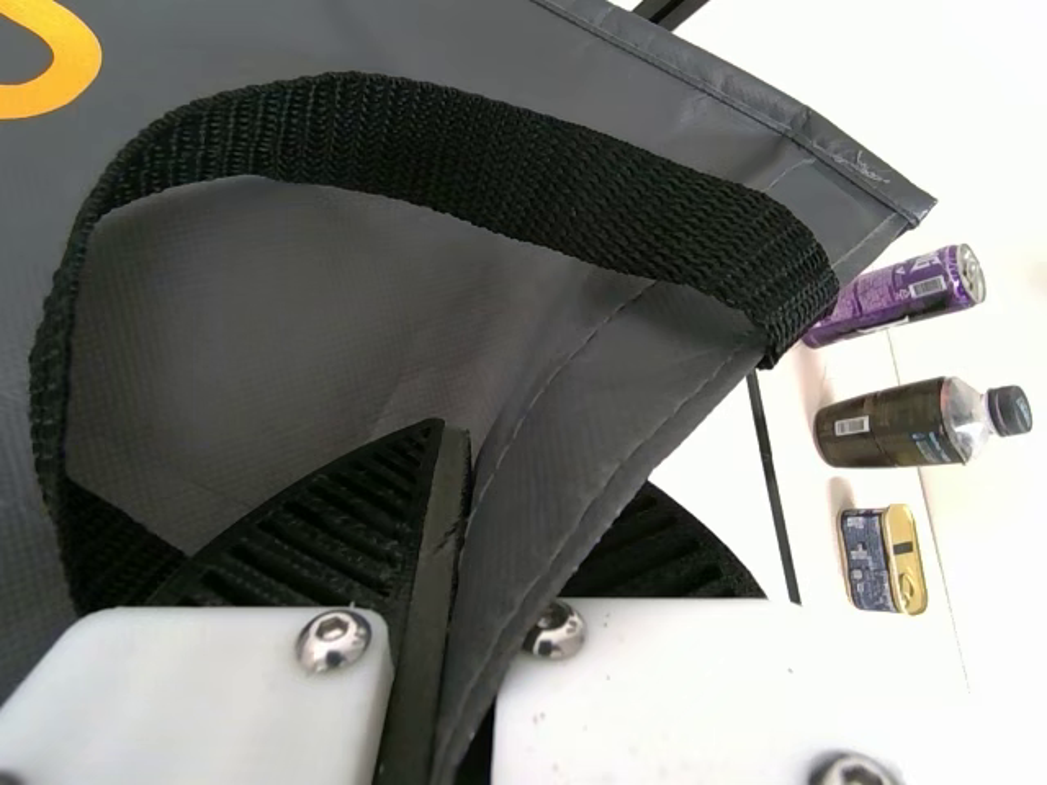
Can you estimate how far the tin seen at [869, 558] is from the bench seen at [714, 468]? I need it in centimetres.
About 20 centimetres, straight-line.

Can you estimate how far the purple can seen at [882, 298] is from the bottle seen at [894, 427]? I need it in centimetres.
About 12 centimetres, straight-line.

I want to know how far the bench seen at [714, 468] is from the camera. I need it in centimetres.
Roughly 52 centimetres.

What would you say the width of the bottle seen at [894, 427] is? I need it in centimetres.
That'd be about 7 centimetres.

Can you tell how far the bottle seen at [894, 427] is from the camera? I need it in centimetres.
Roughly 56 centimetres.

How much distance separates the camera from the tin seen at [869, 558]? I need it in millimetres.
It's 587 millimetres away.

